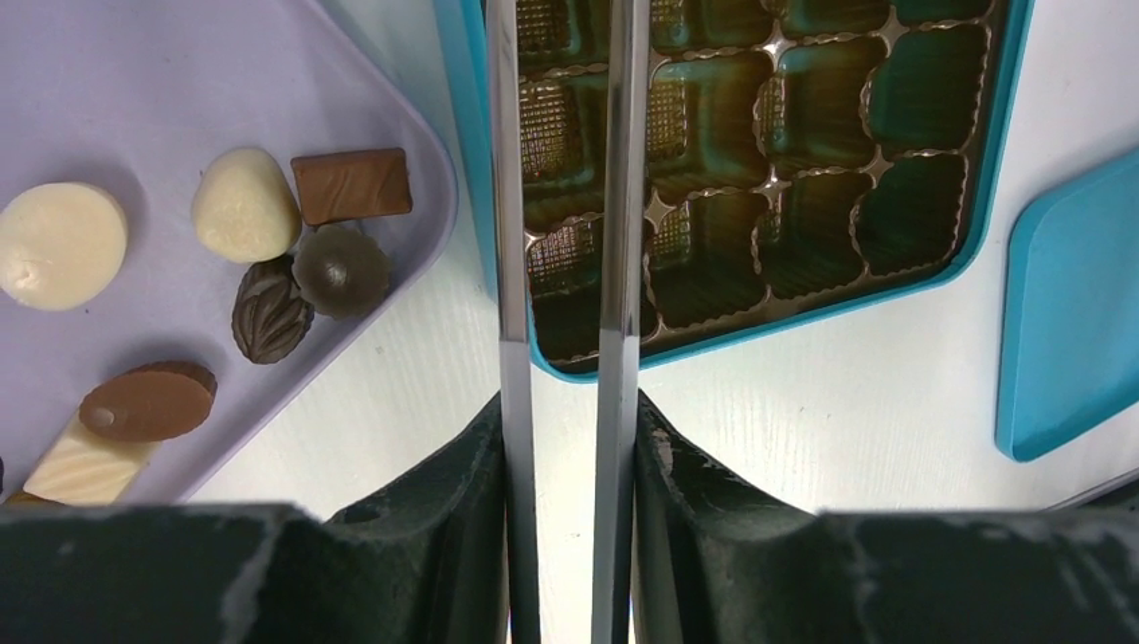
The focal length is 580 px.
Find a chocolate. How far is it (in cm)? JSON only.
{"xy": [353, 187], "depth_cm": 17.7}
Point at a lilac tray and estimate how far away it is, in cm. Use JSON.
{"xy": [148, 83], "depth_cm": 16.2}
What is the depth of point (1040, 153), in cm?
29.4
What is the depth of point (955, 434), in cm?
36.1
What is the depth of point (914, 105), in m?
0.22
